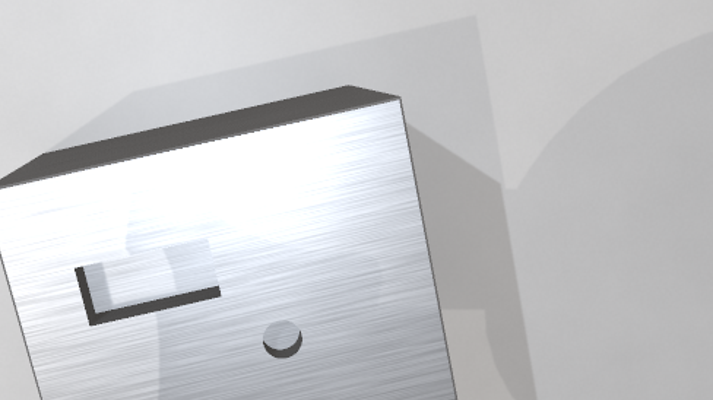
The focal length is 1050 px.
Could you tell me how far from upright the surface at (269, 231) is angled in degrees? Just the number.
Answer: 90
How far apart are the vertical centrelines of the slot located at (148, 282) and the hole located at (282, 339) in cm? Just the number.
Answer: 2.8
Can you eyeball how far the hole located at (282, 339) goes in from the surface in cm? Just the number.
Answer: 0.6
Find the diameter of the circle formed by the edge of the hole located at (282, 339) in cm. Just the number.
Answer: 0.8
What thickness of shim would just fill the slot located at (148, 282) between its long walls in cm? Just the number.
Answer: 1.2
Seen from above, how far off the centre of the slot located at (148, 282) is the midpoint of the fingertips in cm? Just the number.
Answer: 1.7
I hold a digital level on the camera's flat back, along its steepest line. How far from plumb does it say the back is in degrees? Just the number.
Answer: 79
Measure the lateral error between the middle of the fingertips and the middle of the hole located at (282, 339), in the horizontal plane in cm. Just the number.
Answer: 1.1
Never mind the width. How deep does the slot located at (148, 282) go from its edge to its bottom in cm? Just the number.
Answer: 1.0
